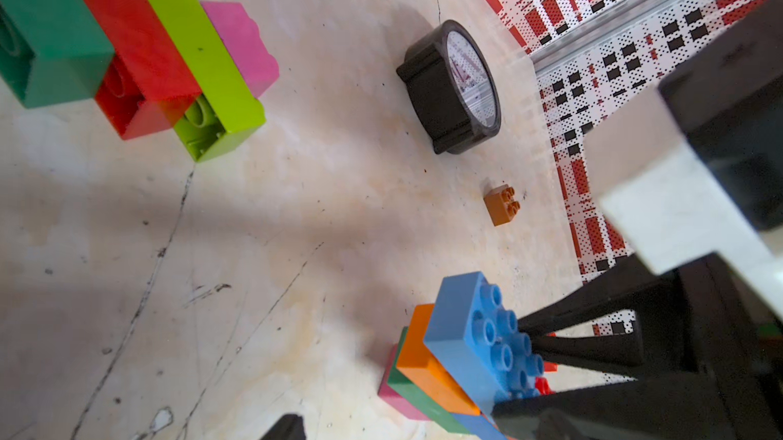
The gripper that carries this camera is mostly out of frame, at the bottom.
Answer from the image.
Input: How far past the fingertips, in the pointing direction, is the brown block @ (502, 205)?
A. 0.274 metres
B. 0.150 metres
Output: A
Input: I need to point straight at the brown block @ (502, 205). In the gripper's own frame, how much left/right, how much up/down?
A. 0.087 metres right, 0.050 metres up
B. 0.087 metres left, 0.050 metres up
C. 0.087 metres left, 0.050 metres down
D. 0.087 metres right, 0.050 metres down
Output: D
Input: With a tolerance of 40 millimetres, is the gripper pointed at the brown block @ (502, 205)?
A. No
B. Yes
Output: A
